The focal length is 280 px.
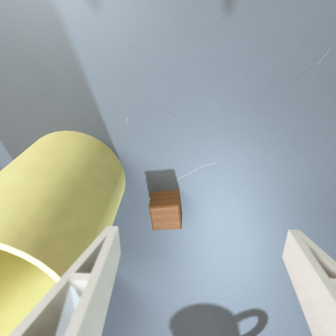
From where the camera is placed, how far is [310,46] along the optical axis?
0.165 meters

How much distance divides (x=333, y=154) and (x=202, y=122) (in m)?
0.097

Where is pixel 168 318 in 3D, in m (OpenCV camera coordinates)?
(0.001, 0.158, 0.293)

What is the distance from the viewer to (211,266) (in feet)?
0.835

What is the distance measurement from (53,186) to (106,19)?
10.1 centimetres

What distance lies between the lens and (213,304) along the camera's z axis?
27.9 centimetres

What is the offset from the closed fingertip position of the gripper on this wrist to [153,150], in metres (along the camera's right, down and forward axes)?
(-0.024, -0.042, 0.091)

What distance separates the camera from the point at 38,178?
0.143 metres

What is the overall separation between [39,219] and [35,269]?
0.078 meters

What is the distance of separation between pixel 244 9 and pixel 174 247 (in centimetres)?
18.7

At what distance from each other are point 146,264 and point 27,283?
109mm

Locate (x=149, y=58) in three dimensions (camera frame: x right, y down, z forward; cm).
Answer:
(-1.1, -6.8, 17.4)

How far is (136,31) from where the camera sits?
0.167m

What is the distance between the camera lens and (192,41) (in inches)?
6.61

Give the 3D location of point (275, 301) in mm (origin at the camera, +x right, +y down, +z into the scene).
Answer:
(106, 132, 273)

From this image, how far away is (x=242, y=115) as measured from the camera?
18.8cm

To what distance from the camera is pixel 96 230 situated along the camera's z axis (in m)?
0.148

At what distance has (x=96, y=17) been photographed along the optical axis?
165 mm

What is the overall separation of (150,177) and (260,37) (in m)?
0.119
